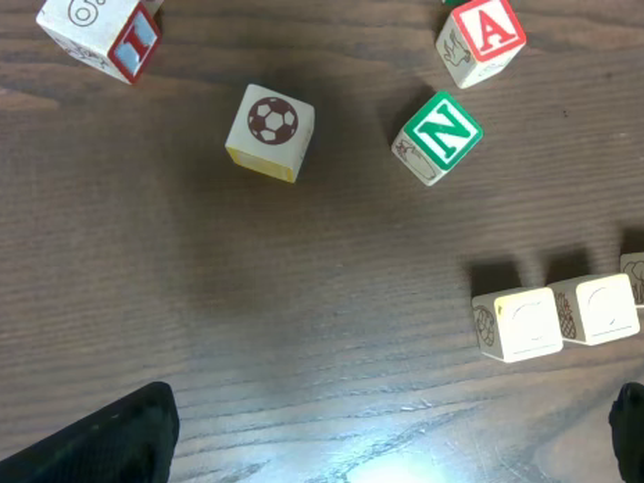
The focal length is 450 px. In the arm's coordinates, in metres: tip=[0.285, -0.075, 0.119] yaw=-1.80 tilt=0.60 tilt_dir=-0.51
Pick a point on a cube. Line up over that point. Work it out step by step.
Cube: at (480, 40)
Where the gripper would land: (338, 350)
Offset right in the picture ≈ 0.061 m
Offset up in the picture ≈ 0.148 m
Picture right, in the arm's axes = (cos(yaw), sin(yaw)) = (cos(-1.80), sin(-1.80)) = (-0.227, -0.974)
Picture up, in the arm's axes = (-sin(yaw), cos(yaw)) = (0.974, -0.227)
Move = offset right * picture right + offset up * picture up = 0.061 * (-0.227, -0.974) + 0.148 * (0.974, -0.227) = (0.130, -0.093) m
Target = tip + move = (0.285, -0.075) + (0.130, -0.093) = (0.415, -0.168) m
Length of the move = sqrt(0.130^2 + (-0.093)^2) = 0.160 m
Lined up already (within 0.02 m)? 0.160 >= 0.02, so no
